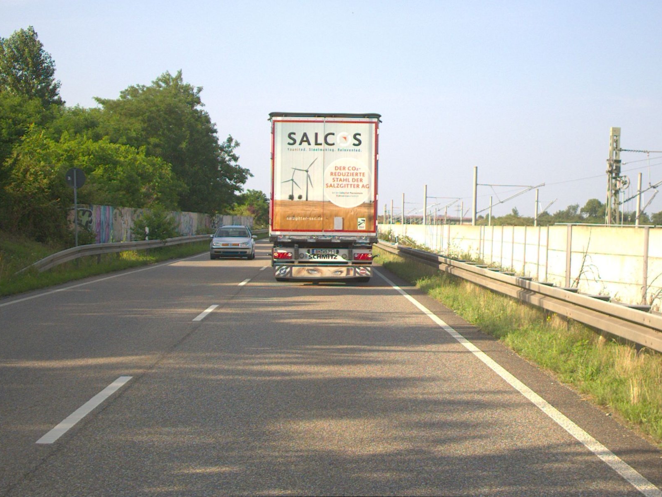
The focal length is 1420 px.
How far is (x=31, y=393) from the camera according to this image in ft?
40.9

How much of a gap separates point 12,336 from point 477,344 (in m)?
5.99

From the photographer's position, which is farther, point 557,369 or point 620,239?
point 620,239

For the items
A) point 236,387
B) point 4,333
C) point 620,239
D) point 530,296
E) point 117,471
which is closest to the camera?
point 117,471

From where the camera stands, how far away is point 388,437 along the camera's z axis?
1007cm

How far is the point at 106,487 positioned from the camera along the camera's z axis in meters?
8.19

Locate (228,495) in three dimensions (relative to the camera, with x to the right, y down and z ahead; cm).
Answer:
(-57, 137, 791)

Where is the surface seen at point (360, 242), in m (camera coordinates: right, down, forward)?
(0.72, -0.14, 34.65)

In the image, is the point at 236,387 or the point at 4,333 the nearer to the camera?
the point at 236,387

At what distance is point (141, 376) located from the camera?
45.2ft

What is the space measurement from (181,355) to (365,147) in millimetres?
17004

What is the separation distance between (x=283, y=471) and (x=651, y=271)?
43326 millimetres

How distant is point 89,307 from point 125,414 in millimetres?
13349

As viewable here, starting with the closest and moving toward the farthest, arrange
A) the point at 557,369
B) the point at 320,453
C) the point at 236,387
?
1. the point at 320,453
2. the point at 236,387
3. the point at 557,369

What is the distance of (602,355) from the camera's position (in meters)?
15.2

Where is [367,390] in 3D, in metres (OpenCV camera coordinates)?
(0.33, 1.28, 12.96)

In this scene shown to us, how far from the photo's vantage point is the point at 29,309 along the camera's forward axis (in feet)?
77.3

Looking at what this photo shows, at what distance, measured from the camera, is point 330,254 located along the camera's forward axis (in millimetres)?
37621

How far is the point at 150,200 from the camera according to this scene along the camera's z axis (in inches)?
2688

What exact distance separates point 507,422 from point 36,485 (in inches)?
161

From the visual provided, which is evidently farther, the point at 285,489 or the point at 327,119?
the point at 327,119

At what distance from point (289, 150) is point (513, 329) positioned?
46.8 feet

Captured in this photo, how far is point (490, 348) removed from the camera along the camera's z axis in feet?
56.3
